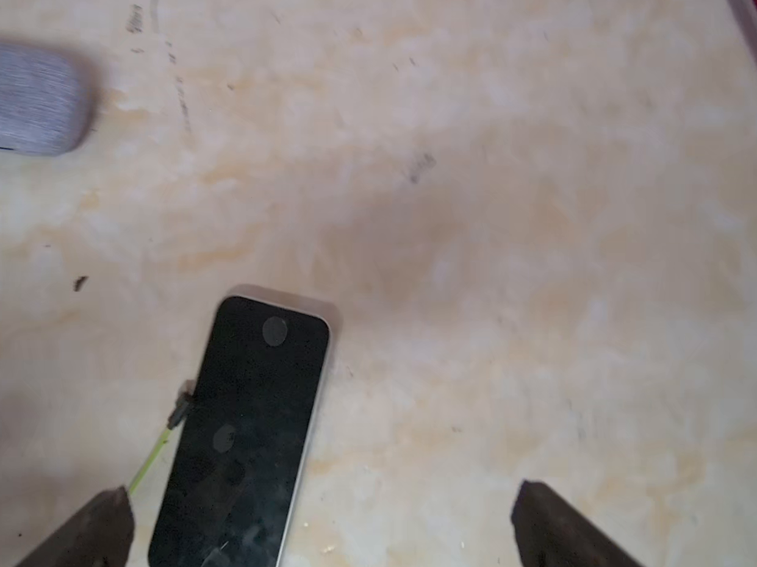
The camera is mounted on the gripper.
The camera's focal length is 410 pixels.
Query: How far is the phone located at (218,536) from where the fingertips are in inches?
Result: 6.1 in
